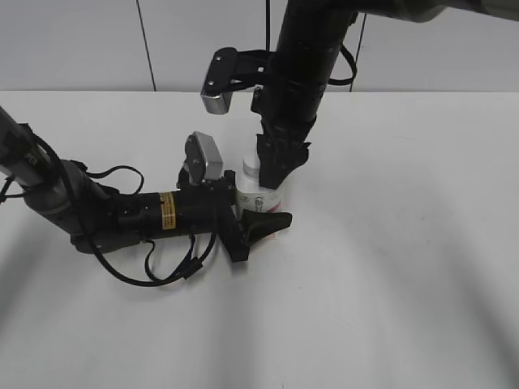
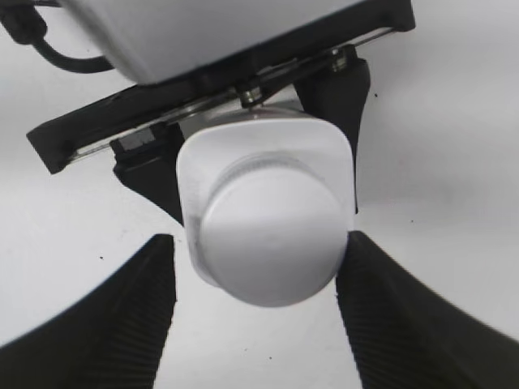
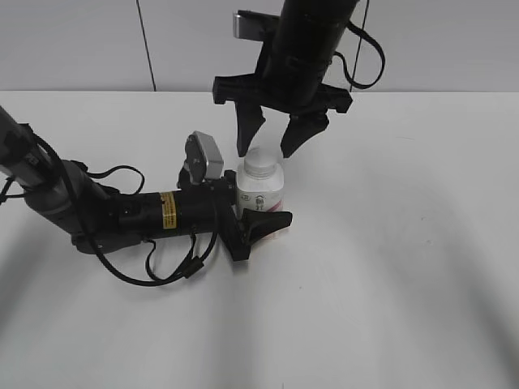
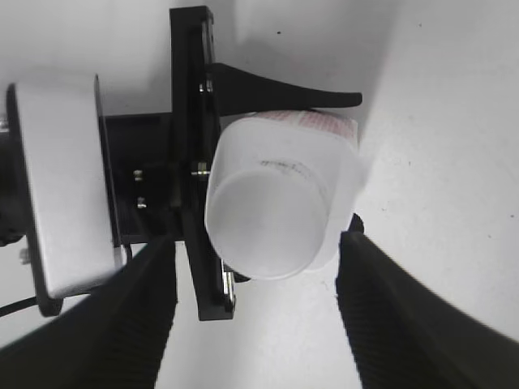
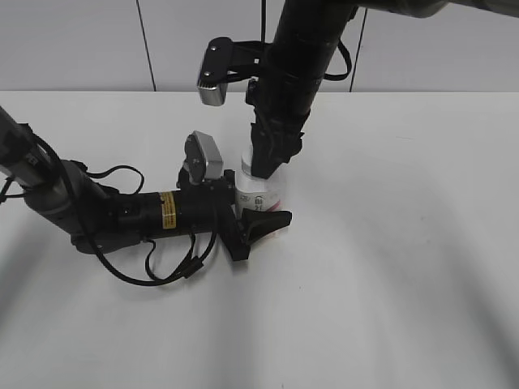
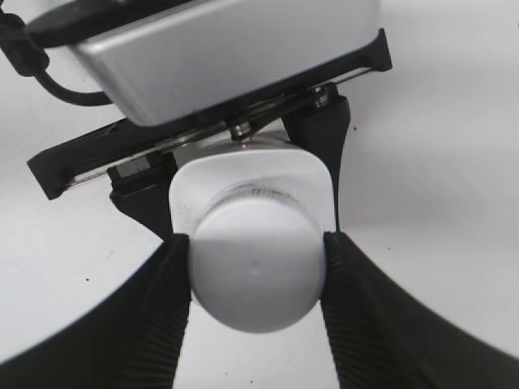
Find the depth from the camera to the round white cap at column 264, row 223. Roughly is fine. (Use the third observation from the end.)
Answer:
0.12 metres
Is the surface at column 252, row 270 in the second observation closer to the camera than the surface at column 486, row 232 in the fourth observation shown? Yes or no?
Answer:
yes
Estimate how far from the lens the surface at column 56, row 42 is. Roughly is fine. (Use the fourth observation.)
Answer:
0.26 metres
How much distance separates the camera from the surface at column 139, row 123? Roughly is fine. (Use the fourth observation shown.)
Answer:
0.18 metres
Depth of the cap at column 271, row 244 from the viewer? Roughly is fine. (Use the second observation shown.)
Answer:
0.10 metres
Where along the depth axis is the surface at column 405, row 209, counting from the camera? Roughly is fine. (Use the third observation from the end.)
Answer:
0.24 metres
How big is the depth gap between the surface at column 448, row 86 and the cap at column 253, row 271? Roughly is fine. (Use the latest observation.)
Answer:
0.12 metres
